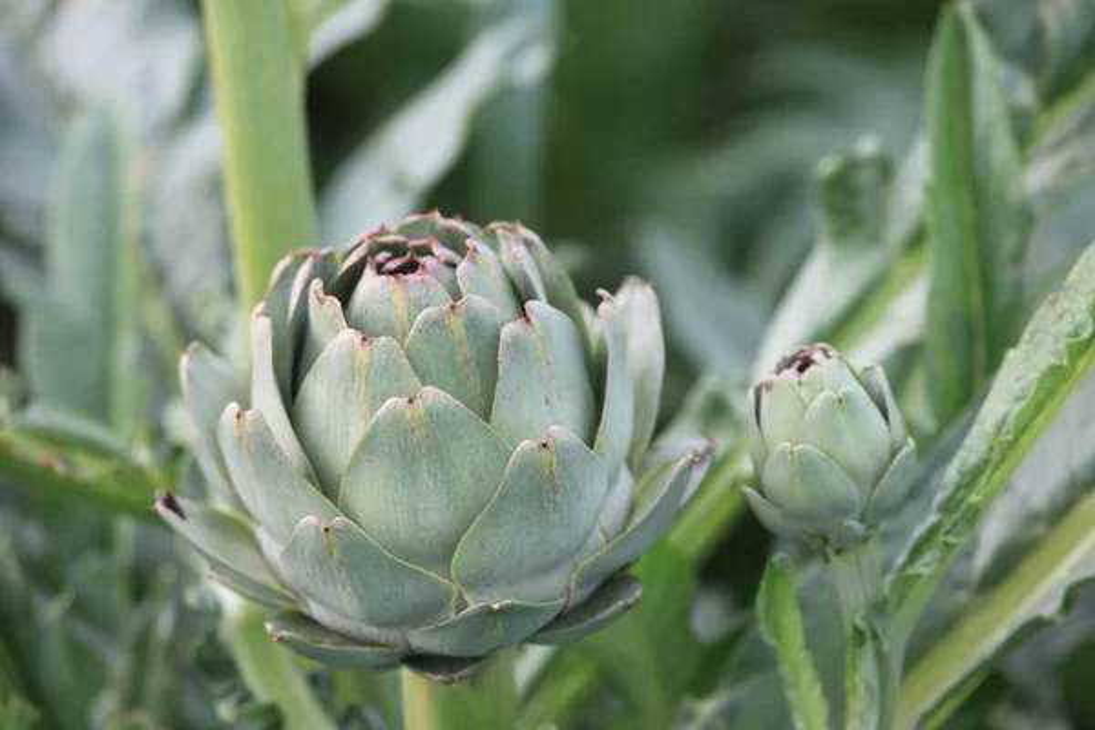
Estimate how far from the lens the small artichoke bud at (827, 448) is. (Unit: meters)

Roughly 0.484 m from the viewpoint.

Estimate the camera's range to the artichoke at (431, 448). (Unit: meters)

Its depth is about 0.457 m.

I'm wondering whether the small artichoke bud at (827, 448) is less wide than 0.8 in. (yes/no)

no

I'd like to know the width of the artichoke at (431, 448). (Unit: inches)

It measures about 4.5 in.

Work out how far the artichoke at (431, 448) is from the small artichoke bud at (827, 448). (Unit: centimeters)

It comes to 8.7 cm.

